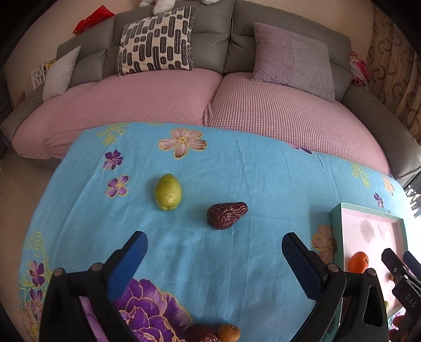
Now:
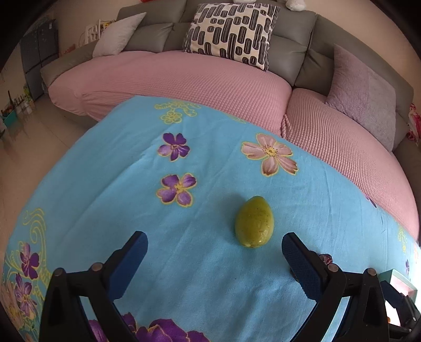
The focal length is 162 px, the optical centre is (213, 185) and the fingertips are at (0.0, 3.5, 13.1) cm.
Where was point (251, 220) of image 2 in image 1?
[160, 189]
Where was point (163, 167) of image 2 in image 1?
[107, 176]
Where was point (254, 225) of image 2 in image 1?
[161, 192]
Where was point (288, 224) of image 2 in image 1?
[200, 188]
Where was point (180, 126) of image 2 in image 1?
[115, 144]
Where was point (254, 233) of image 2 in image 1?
[162, 197]
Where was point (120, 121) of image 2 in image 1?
[76, 154]
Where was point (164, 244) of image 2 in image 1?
[114, 222]
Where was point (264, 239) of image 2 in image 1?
[175, 201]
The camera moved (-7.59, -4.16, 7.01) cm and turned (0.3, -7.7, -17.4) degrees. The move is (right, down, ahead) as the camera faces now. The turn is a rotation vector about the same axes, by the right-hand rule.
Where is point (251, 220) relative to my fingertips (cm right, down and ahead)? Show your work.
Same point in image 1: (160, 189)
Lens distortion: too large to triangulate
Depth: about 14.2 cm
Right of the camera: about 3.5 cm
Down from the camera: about 3.2 cm
Offset = (right, down, depth) - fingertips = (3.5, 3.2, 14.2) - (0.0, 3.5, 13.1) = (3.5, -0.3, 1.1) cm
Would closing now pinch that exact spot? maybe
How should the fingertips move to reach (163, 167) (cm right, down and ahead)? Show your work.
Same point in image 1: (107, 176)
Lens distortion: too large to triangulate
Depth: about 18.4 cm
Right of the camera: about -6.0 cm
Down from the camera: about -2.2 cm
Offset = (right, down, depth) - fingertips = (-6.0, -2.2, 18.4) - (0.0, 3.5, 13.1) = (-6.0, -5.7, 5.3) cm
Would closing now pinch that exact spot? no
